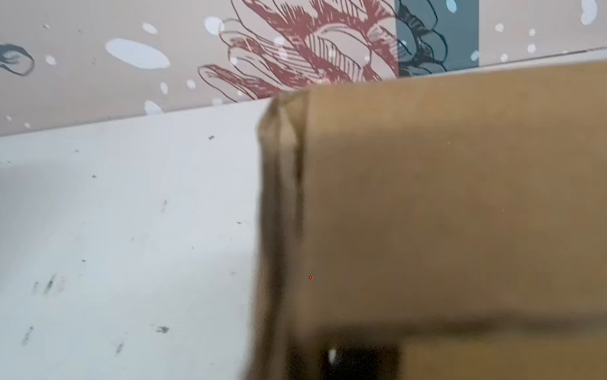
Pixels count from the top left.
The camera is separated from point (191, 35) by 47 cm.
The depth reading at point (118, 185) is 38 cm.
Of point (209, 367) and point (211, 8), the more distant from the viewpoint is point (211, 8).
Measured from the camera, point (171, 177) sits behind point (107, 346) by 12 cm.
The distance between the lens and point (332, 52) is 48 cm.
